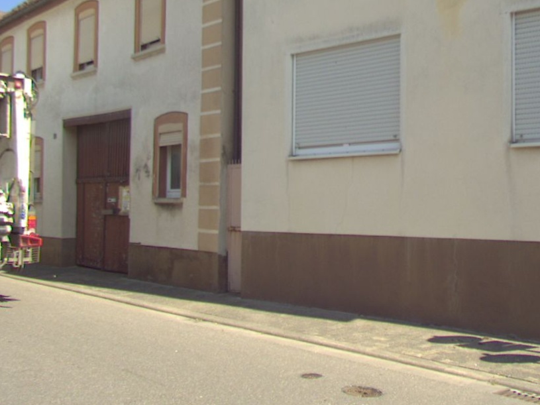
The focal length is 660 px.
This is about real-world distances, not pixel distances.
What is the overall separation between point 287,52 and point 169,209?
12.8 ft

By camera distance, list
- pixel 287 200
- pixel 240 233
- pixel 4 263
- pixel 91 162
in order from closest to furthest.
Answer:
1. pixel 4 263
2. pixel 287 200
3. pixel 240 233
4. pixel 91 162

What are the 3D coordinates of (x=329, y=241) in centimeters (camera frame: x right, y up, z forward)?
(84, -53, 918)

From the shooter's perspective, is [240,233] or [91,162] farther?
[91,162]

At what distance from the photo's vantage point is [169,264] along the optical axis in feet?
39.9

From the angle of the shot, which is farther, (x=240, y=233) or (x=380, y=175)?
(x=240, y=233)

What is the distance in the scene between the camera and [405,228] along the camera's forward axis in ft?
27.1

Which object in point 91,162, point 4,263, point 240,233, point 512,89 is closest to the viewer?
point 512,89

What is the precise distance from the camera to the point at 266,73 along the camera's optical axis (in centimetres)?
1008

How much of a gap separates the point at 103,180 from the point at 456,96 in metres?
9.12

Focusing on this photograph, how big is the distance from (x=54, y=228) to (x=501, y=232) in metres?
6.39

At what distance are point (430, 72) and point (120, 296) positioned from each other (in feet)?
20.7

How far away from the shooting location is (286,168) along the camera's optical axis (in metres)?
9.72

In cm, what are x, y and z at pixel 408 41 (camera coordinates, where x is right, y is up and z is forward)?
(176, 200, 823)

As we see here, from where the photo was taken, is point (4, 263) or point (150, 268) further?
point (150, 268)

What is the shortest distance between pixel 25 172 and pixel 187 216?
9.55ft

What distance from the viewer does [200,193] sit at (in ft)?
37.3

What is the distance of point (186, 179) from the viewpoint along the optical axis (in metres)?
11.8

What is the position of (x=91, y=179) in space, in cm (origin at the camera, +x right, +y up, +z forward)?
(-391, 51, 1543)

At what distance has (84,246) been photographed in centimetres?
1573

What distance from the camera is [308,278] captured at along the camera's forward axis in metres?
9.42

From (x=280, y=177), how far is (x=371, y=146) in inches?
65.0

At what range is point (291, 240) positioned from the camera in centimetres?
970
